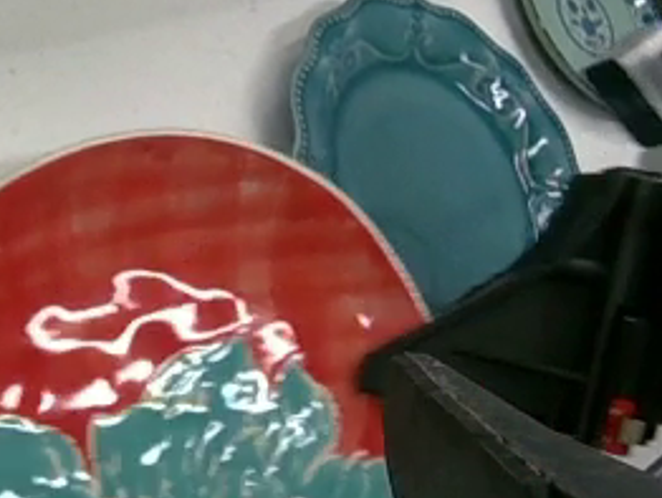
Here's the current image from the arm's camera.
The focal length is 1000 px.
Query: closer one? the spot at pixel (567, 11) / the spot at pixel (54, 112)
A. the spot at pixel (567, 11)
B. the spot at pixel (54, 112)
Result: B. the spot at pixel (54, 112)
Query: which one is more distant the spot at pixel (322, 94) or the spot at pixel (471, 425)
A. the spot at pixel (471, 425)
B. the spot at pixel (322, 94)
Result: B. the spot at pixel (322, 94)
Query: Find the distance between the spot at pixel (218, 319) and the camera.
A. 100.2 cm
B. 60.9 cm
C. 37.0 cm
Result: C. 37.0 cm
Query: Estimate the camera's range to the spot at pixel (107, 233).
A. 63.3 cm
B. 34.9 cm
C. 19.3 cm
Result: B. 34.9 cm
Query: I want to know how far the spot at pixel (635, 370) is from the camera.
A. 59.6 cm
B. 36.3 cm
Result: B. 36.3 cm
